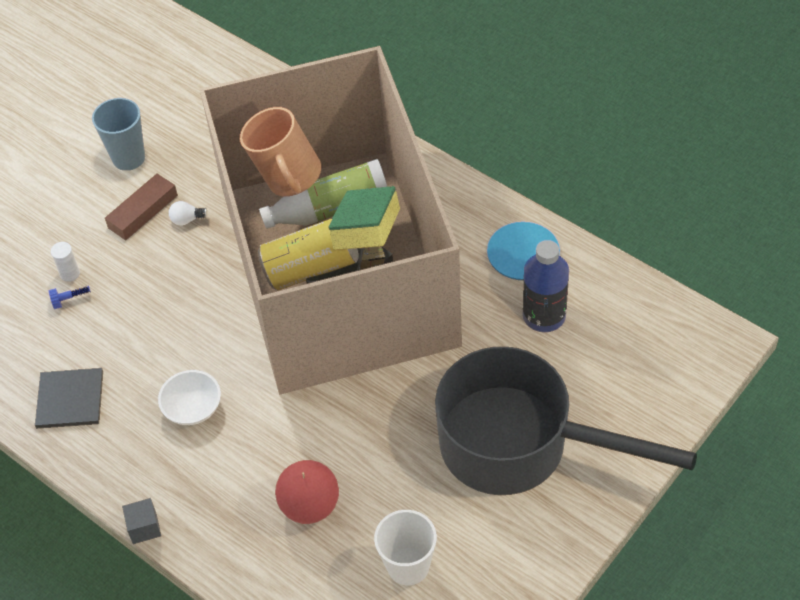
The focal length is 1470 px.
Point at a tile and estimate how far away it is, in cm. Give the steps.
Location: (69, 398)
Edge pixels: (37, 400), (101, 395)
Apparent size = sqrt((101 - 37)^2 + (400 - 395)^2) = 64 px
Physical size ≈ 8.7 cm
Depth = focal length * physical size / apparent size = 1470 * 8.7 / 64 = 199.8 cm
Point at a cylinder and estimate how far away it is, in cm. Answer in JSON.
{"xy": [65, 261], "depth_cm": 209.2}
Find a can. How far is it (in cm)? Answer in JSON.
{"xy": [302, 256], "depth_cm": 194.4}
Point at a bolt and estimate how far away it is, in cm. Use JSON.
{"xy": [65, 295], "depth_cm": 209.1}
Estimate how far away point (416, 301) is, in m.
1.91
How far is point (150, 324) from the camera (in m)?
2.08
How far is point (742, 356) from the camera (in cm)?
199.6
